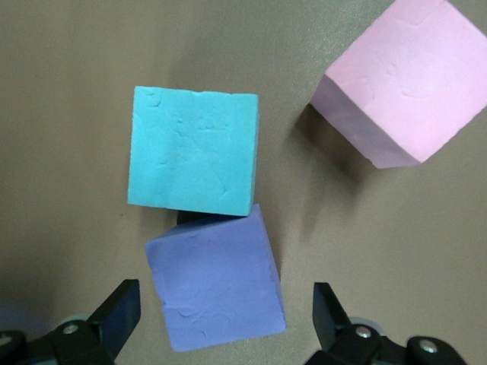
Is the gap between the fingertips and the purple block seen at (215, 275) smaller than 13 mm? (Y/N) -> N
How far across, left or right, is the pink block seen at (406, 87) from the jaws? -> About 85 mm right.
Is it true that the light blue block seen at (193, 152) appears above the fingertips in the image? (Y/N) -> Y.
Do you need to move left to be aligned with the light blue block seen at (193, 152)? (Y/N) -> Y
